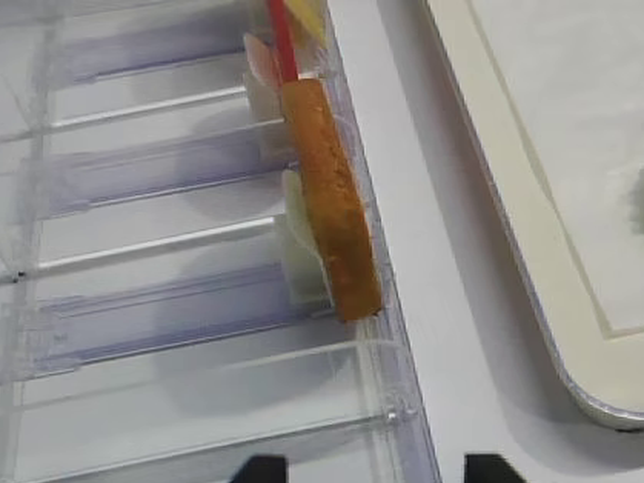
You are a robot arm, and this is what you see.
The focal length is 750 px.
Report the depth value at the orange-brown disc.
[A] 49.1 centimeters [B] 26.3 centimeters
Answer: B
Width across the orange-brown disc, please.
[A] 3.2 centimeters [B] 2.0 centimeters
Answer: B
How much does the orange-brown disc measure along its longest side?
[A] 6.6 centimeters [B] 9.5 centimeters [C] 13.5 centimeters
Answer: B
